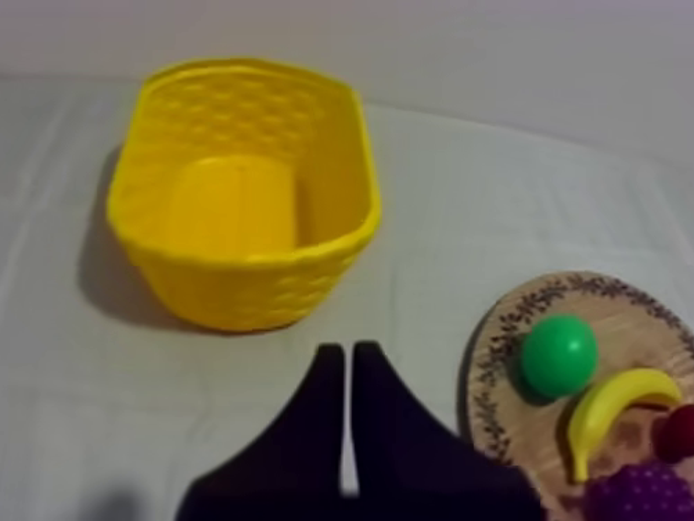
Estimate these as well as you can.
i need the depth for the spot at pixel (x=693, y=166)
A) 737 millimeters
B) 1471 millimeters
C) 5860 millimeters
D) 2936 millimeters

A) 737 millimeters

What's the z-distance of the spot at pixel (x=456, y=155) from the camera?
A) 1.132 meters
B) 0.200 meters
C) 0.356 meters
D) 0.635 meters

D) 0.635 meters

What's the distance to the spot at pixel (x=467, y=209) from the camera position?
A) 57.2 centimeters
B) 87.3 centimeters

A) 57.2 centimeters

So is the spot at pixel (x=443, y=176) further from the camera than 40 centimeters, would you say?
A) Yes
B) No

A) Yes

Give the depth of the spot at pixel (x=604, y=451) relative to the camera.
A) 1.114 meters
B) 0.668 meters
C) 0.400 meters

C) 0.400 meters

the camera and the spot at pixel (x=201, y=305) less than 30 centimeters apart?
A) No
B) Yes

A) No

